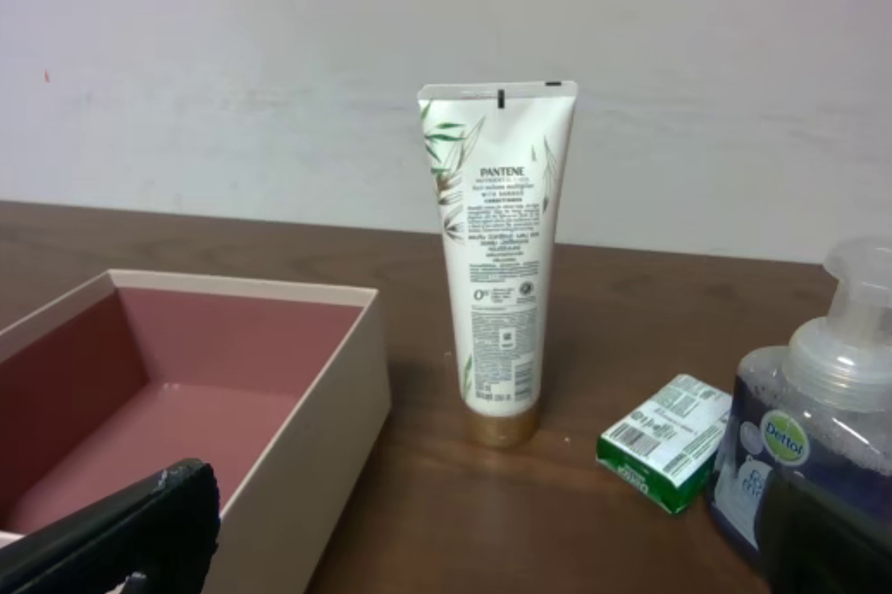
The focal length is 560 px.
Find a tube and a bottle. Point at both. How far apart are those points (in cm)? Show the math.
Tube: at (495, 123), depth: about 26.7 cm
Bottle: at (827, 422), depth: about 21.6 cm
Offset in the image plane: about 18.5 cm
Depth offset = 26.7 - 21.6 = 5.1 cm
Straight-line distance = sqrt(offset in the image plane^2 + depth offset^2) = sqrt(18.5^2 + 5.1^2) = 19.2 cm
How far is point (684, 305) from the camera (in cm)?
49.9
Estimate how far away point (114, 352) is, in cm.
36.9
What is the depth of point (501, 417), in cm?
33.5
